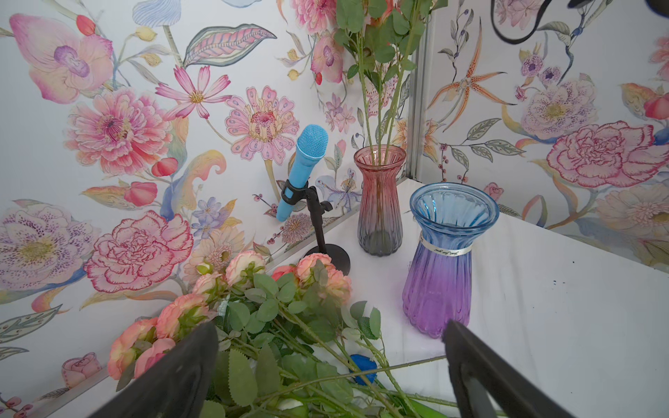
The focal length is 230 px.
excess range of the surface at column 553, row 112 relative to the surface at column 596, row 364 - 17.4 cm
viewer distance to the surface at column 108, row 21 - 29.6 cm
farther from lens, the surface at column 223, row 187 or the surface at column 357, row 211 - the surface at column 357, row 211
the surface at column 553, row 112 / the surface at column 596, row 364 distance - 44.4 cm
distance from camera to the surface at column 533, row 291 - 42.4 cm
the surface at column 357, row 211 / the surface at column 108, row 21 distance - 57.6 cm
lens-to-surface at column 450, row 395 distance - 32.0 cm
